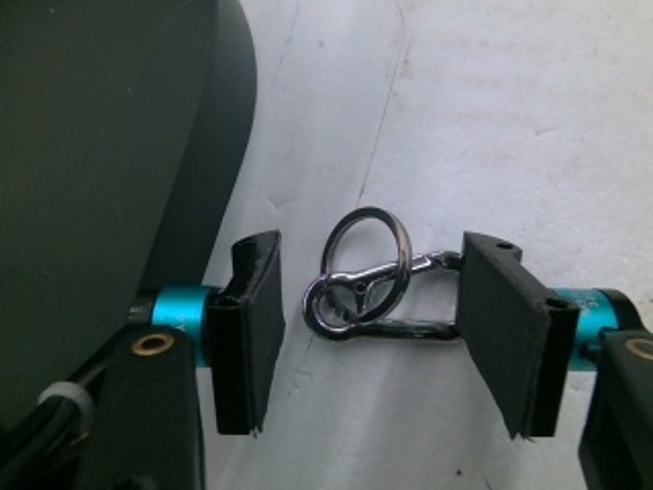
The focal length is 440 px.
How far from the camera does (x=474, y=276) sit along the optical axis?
91mm

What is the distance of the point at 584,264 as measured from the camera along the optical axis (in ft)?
0.376

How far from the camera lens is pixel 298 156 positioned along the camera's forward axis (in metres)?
0.134

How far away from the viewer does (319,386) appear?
0.122 metres

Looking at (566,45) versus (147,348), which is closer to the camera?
(147,348)

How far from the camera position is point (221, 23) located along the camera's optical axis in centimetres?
11.6

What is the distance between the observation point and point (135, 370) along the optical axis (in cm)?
6.2

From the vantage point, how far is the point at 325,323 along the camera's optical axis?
0.118 metres

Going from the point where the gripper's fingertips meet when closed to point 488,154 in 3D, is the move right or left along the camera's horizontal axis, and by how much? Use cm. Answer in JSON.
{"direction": "right", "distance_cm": 3.5}

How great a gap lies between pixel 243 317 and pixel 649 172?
112 mm

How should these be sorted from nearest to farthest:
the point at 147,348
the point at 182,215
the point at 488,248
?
the point at 147,348 → the point at 488,248 → the point at 182,215

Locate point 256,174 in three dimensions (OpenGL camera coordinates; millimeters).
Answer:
(-22, 21, -135)

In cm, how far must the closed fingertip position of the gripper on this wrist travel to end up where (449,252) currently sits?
2.3

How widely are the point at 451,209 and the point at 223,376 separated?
0.078 metres

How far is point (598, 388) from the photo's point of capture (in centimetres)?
6.6

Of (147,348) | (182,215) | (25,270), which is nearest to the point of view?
(147,348)

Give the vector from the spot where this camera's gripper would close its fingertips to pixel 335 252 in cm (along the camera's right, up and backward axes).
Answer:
(-0.8, 0.5, -1.3)

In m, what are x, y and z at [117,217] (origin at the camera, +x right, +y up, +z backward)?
(-0.066, 0.009, -0.140)

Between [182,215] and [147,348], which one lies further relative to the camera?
[182,215]

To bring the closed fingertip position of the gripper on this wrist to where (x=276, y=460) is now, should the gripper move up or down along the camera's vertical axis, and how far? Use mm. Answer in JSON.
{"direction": "down", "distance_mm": 51}

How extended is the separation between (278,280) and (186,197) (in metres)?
0.034

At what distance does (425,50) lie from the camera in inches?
5.21

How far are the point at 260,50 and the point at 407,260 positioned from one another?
3.30 inches

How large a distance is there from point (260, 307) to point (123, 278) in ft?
0.250

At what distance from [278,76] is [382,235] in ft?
0.200

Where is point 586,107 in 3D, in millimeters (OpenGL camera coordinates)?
(72, 38, -121)
